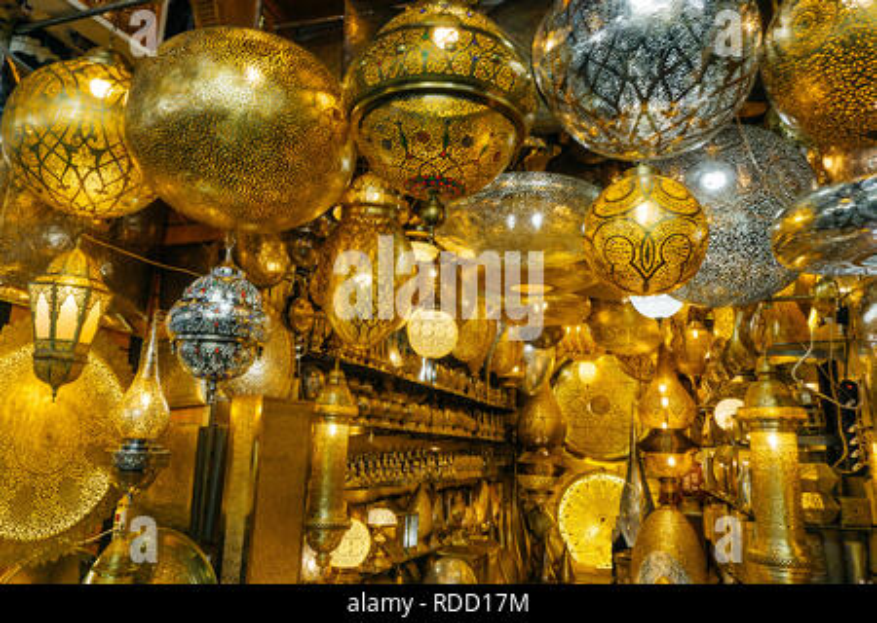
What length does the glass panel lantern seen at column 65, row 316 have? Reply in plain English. A ruler laid along the glass panel lantern seen at column 65, row 316 would read about 0.36 meters.
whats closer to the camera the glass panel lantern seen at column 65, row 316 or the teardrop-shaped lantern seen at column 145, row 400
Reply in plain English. Depth-wise, of the glass panel lantern seen at column 65, row 316 and the teardrop-shaped lantern seen at column 145, row 400, the nearer is the glass panel lantern.
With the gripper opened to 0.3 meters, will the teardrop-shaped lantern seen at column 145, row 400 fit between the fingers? Yes.
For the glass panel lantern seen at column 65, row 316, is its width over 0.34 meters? No.
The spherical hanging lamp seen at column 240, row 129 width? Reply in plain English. The spherical hanging lamp seen at column 240, row 129 is approximately 0.45 meters in width.
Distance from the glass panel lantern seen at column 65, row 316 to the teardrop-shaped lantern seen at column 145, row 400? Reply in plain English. Straight-line distance, the teardrop-shaped lantern seen at column 145, row 400 to the glass panel lantern seen at column 65, row 316: 0.39 meters.
